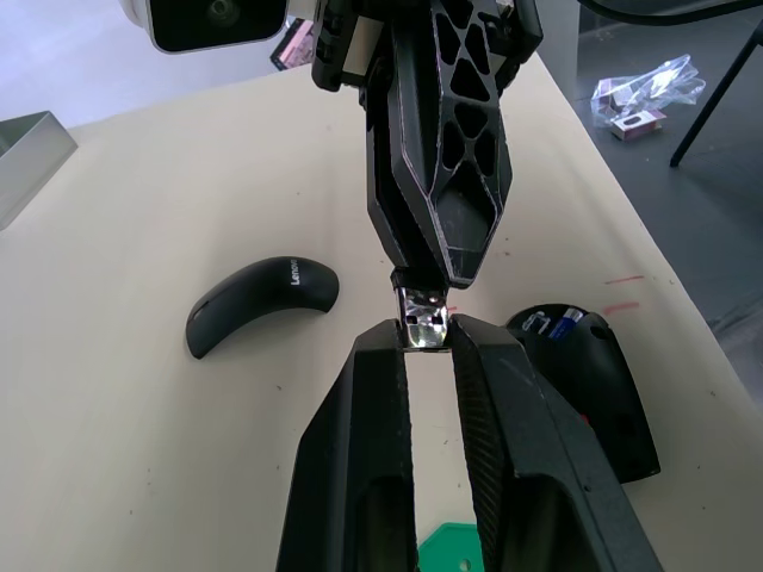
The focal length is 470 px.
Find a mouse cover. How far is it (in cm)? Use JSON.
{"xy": [264, 304], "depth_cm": 30.6}
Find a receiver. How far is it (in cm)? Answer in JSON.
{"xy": [423, 325], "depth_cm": 9.7}
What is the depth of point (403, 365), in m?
0.08
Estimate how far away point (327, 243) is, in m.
0.36
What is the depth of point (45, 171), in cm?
55.8
